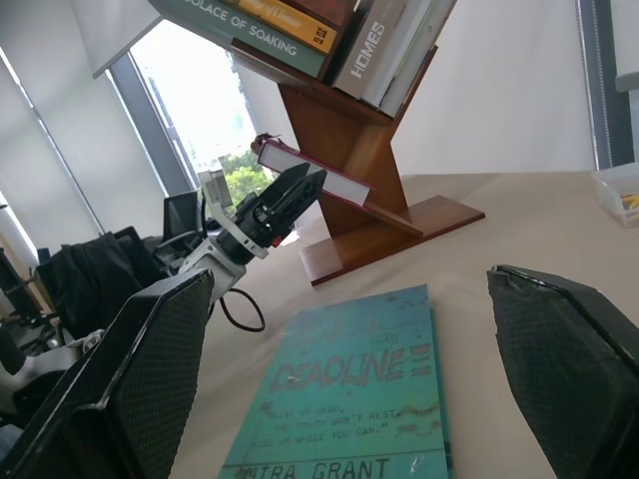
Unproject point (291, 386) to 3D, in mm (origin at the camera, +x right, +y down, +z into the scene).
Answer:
(-21, 128, 346)

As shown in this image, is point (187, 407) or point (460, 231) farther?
point (460, 231)

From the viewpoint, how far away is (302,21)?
0.465 meters

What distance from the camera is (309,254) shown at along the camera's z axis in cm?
67.4

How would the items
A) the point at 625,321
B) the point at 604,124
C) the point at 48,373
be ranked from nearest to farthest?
the point at 625,321, the point at 48,373, the point at 604,124

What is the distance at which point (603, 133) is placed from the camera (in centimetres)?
74.0

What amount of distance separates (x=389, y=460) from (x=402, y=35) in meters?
0.466

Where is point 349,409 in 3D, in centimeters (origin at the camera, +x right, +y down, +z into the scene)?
(2.6, 12.7, 29.6)

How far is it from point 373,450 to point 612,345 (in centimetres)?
22.8

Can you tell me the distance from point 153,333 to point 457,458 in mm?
243

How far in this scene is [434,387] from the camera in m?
0.281

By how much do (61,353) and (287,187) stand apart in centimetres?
31.2

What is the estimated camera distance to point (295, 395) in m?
0.333

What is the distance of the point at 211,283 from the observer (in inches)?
4.08

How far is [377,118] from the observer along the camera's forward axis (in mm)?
532

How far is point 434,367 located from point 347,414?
74 millimetres

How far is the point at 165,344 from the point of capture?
0.073 meters

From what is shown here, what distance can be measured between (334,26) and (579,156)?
60.0 centimetres

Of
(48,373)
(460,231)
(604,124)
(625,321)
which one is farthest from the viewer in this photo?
(604,124)

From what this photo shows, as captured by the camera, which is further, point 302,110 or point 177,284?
point 302,110

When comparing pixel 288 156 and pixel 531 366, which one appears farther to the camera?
pixel 288 156

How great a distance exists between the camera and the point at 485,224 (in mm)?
544

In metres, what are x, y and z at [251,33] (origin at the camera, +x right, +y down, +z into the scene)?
(-0.076, -0.249, 0.473)
